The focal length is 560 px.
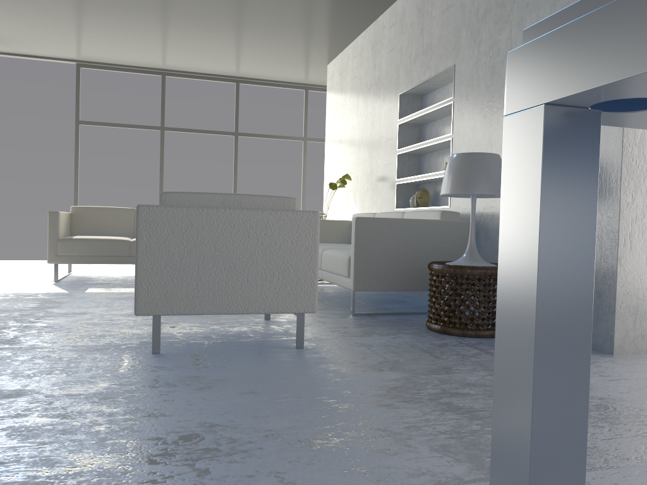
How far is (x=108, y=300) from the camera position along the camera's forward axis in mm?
3698

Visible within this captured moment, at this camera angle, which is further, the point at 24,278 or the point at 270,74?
the point at 270,74

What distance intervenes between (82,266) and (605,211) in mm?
5457

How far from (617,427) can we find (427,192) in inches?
122

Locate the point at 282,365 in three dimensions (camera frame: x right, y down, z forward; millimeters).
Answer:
(-153, 464, 2106)

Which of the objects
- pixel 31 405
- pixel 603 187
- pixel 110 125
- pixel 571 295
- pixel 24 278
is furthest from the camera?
pixel 110 125

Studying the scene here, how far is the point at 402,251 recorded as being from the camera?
3.37 metres

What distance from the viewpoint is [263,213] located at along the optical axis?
232 cm

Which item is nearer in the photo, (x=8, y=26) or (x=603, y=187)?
(x=603, y=187)

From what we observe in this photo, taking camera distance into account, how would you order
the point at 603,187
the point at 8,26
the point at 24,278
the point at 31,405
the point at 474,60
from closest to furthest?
the point at 31,405, the point at 603,187, the point at 474,60, the point at 24,278, the point at 8,26

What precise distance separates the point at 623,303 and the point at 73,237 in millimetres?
4114

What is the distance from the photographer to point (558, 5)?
2854 mm

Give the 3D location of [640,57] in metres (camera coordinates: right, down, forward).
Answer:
(0.37, -0.22, 0.65)

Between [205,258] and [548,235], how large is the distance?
165 cm

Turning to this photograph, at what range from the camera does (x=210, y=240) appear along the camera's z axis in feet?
7.43

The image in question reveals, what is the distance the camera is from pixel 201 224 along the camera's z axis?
2253mm

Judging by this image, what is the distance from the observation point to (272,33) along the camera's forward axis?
5757mm

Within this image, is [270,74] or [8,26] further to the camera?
[270,74]

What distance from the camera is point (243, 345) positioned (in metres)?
2.44

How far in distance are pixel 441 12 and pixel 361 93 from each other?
166 cm

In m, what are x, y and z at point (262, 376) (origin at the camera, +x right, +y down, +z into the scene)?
(-0.21, 0.47, 1.95)

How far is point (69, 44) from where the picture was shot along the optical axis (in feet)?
20.8

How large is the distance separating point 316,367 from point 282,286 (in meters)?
0.41
